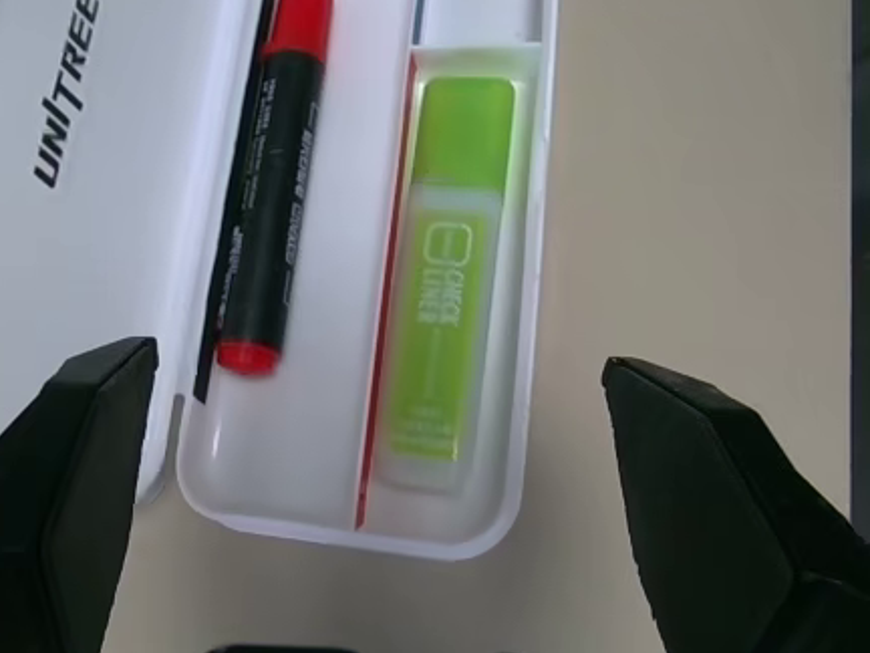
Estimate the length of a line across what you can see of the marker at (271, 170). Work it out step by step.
Real size ≈ 1.7 cm
Edges: (246, 166), (307, 176)
Apparent size = √((307 − 246)² + (176 − 166)²) = 62 px
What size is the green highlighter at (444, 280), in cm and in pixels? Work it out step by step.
Real size ≈ 11.4 cm
Edges: (418, 489), (470, 77)
Apparent size = √((470 − 418)² + (489 − 77)²) = 415 px
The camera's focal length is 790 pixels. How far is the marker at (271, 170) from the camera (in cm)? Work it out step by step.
Distance = focal length × real size ÷ apparent size = 790 × 1.7 ÷ 62 = 21.7 cm
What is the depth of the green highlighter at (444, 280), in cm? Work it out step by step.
Distance = focal length × real size ÷ apparent size = 790 × 11.4 ÷ 415 = 21.7 cm
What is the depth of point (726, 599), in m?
0.086
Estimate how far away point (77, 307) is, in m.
0.194
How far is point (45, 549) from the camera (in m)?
0.078
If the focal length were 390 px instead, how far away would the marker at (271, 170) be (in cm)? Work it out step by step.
Distance = focal length × real size ÷ apparent size = 390 × 1.7 ÷ 62 = 10.7 cm
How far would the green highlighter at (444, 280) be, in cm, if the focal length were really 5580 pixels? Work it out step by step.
Distance = focal length × real size ÷ apparent size = 5580 × 11.4 ÷ 415 = 153.3 cm
